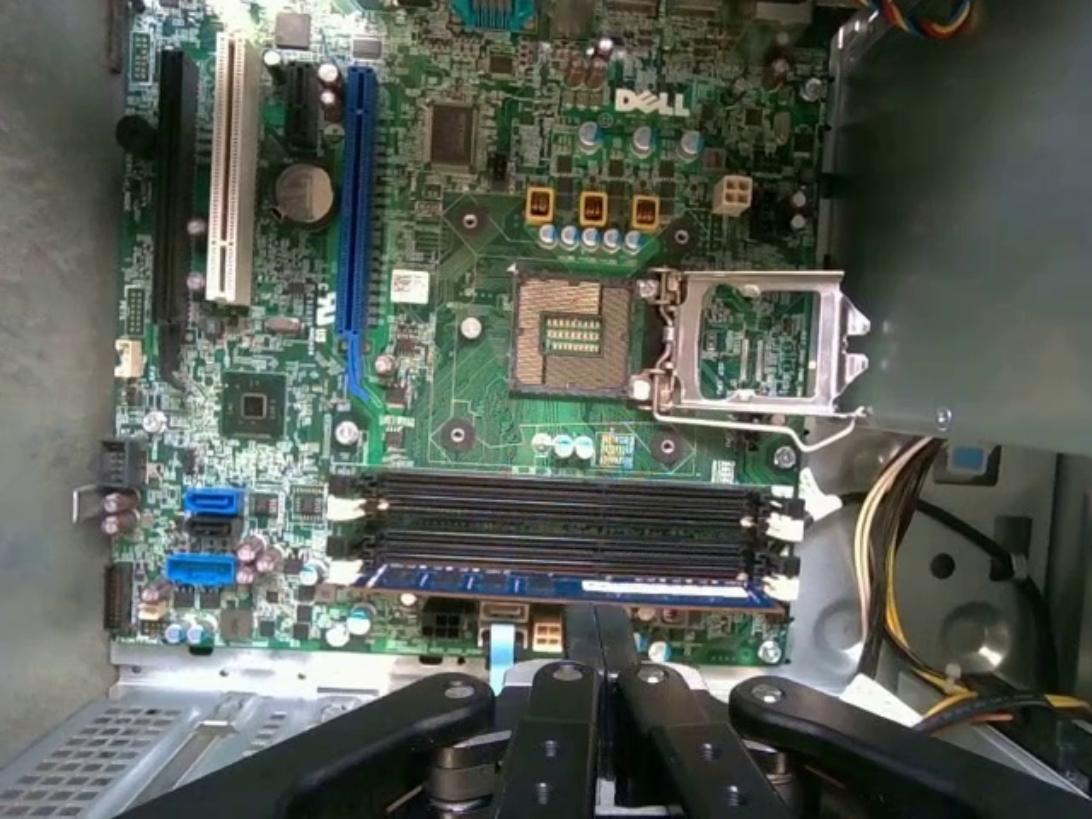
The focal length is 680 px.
Is the empty processor socket too wide for fingers limited to a 6.9 cm opening? (yes/no)
No
I need the image direction: is the empty processor socket up or down from the ram in this shot?
Up
